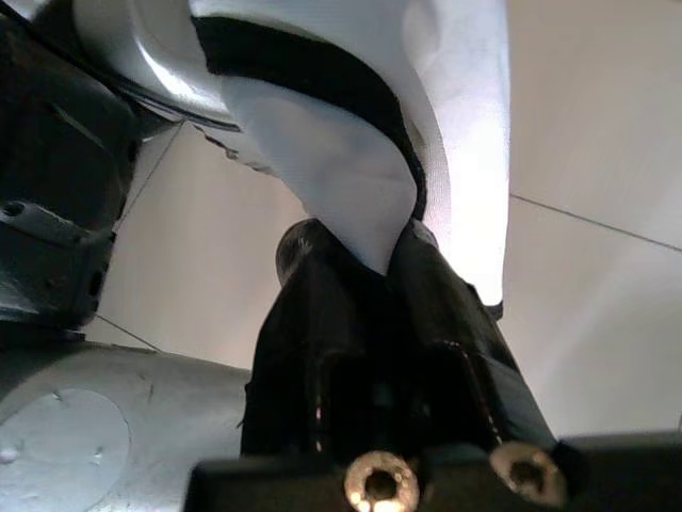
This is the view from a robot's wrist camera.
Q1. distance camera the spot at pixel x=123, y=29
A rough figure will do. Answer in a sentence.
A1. Its depth is about 23 cm.

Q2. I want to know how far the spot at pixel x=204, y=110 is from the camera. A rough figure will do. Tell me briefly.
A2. Roughly 26 cm.

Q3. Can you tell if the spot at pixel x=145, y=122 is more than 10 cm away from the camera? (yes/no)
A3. Yes.

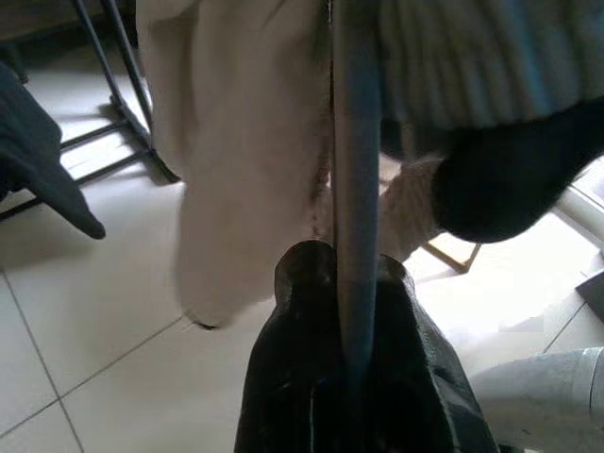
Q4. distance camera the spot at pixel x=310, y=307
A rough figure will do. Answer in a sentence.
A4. Its depth is about 7 cm.

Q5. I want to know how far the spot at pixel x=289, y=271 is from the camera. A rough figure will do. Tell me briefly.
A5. Roughly 8 cm.

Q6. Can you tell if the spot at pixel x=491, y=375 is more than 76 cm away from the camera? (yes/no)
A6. No.

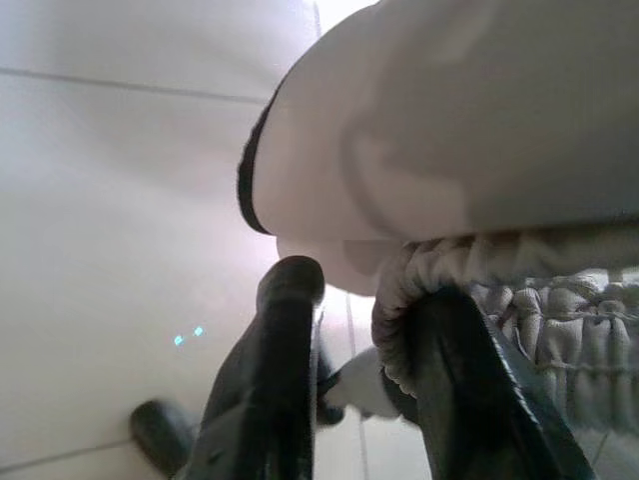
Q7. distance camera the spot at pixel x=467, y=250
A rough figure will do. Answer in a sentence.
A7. Its depth is about 7 cm.

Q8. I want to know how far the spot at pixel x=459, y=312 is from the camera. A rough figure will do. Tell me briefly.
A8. Roughly 7 cm.

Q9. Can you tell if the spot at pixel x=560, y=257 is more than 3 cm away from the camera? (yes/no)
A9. Yes.

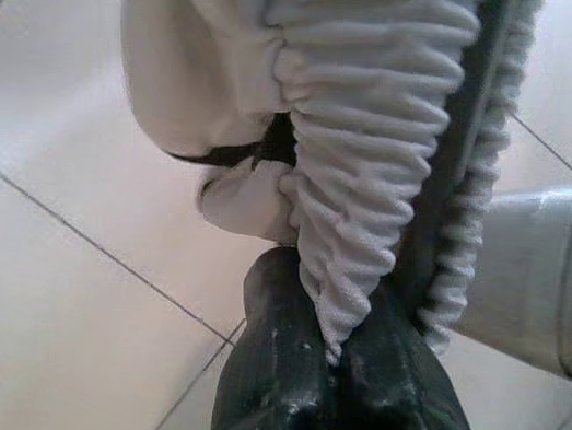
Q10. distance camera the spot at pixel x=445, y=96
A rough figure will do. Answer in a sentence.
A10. Its depth is about 7 cm.

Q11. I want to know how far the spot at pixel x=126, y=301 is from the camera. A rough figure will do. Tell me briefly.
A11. Roughly 66 cm.

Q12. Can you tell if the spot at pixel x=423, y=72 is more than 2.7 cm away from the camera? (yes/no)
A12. Yes.

